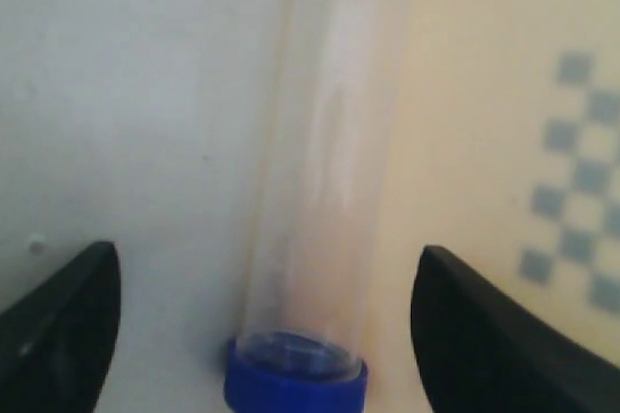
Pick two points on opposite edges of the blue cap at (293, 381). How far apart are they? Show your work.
True size ≈ 3.1 cm
Opposite edges: (224, 381), (366, 381)
Size in the image = 366 - 224 = 142 px
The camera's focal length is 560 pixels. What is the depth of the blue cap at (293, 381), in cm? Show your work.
Distance = focal length × true size / size in the image = 560 × 3.1 / 142 = 12.2 cm
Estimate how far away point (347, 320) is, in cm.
13.7
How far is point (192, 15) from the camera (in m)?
0.121
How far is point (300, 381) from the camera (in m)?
0.115
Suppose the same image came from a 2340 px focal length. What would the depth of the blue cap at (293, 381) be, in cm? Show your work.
Distance = focal length × true size / size in the image = 2340 × 3.1 / 142 = 51.1 cm
